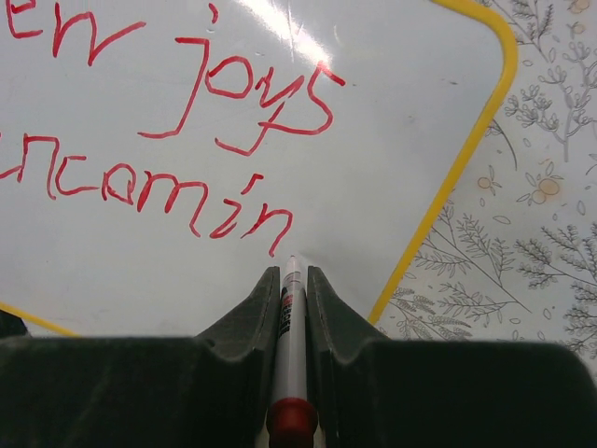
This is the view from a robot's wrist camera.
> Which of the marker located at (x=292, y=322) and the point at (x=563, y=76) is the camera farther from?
point at (x=563, y=76)
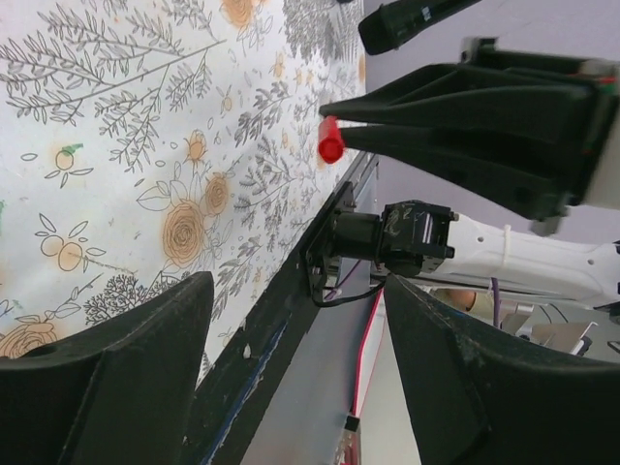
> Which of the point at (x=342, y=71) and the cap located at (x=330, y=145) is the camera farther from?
point at (x=342, y=71)
